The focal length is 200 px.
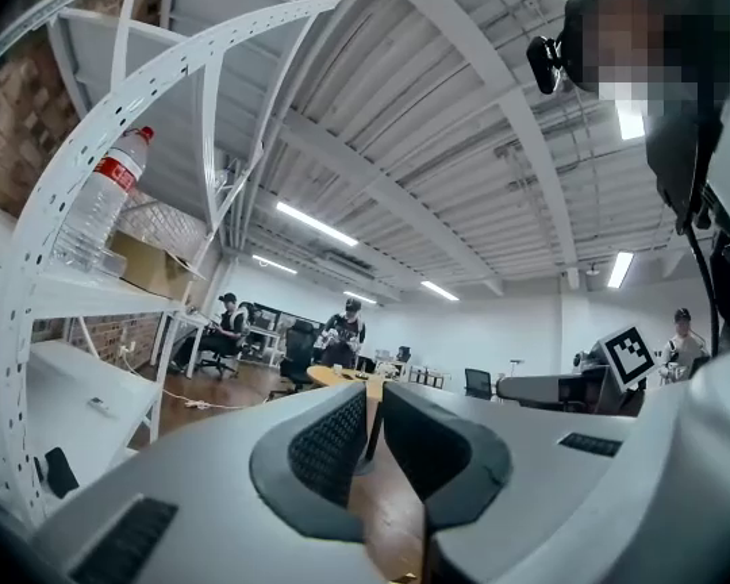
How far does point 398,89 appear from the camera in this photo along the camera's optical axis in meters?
1.21

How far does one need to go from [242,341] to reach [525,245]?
4.68 m

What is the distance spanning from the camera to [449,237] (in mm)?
2868

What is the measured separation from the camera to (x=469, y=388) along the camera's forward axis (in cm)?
298.8

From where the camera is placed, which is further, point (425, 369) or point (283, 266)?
point (283, 266)

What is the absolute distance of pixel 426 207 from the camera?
2.58 m

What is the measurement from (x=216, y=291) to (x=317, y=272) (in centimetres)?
251.2

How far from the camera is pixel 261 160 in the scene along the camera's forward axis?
1821 mm

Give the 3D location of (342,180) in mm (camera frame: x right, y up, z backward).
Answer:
(-304, 1440, -2428)

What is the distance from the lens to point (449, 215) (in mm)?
2604

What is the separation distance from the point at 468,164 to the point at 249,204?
3031 millimetres

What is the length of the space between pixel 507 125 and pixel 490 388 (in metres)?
3.32

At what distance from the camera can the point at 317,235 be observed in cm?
373.0

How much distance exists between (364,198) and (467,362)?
384.6cm

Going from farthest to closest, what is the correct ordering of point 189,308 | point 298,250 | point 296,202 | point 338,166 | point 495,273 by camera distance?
1. point 298,250
2. point 495,273
3. point 296,202
4. point 189,308
5. point 338,166

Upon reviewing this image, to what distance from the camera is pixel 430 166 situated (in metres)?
1.93

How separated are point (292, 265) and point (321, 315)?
56.01 inches

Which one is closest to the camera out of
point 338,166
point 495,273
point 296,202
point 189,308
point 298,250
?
point 338,166

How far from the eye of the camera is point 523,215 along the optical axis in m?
2.13

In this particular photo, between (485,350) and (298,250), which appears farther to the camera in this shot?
(298,250)

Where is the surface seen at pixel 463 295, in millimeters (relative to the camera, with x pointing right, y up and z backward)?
(2356, -108, -4633)

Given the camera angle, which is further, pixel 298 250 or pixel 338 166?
pixel 298 250

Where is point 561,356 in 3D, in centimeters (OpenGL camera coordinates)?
(349.4, -124.8, -273.0)
